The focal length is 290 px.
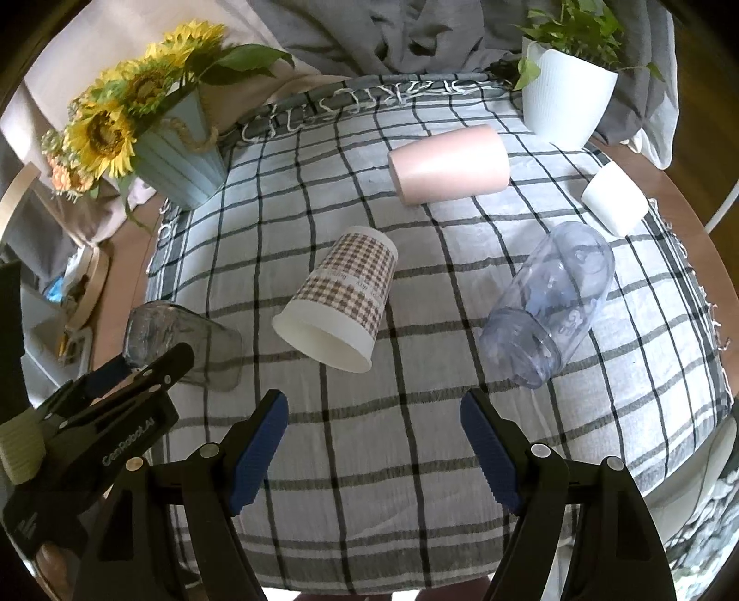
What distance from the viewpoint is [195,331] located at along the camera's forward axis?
17.3cm

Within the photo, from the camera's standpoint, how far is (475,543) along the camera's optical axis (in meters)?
0.147

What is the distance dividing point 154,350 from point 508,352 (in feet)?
0.780

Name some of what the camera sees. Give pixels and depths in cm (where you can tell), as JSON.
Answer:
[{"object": "small white cup", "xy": [614, 197]}, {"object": "clear plastic bottle", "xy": [549, 305]}, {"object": "checked paper cup", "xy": [342, 301], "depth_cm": 16.9}, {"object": "pink cup", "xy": [448, 164], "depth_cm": 22.0}, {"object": "white plant pot", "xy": [568, 102]}, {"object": "checked cloth", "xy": [415, 416], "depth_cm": 19.4}]

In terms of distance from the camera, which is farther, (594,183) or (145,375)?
(594,183)

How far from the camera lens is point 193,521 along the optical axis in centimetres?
4.4

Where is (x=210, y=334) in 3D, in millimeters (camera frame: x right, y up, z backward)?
(-125, -13, -192)

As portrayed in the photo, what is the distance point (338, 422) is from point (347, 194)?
22.9 centimetres

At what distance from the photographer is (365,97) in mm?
351

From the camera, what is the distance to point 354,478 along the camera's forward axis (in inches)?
7.15

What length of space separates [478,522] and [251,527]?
0.178 meters

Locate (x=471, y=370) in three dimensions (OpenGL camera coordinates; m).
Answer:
(0.073, -0.039, -0.200)

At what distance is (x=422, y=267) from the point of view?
0.239 metres

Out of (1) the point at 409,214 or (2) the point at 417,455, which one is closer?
(2) the point at 417,455

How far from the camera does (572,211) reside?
24.2 cm

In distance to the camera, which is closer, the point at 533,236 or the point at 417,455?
the point at 417,455

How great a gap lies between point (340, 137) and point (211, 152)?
0.185 metres

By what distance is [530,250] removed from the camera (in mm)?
231
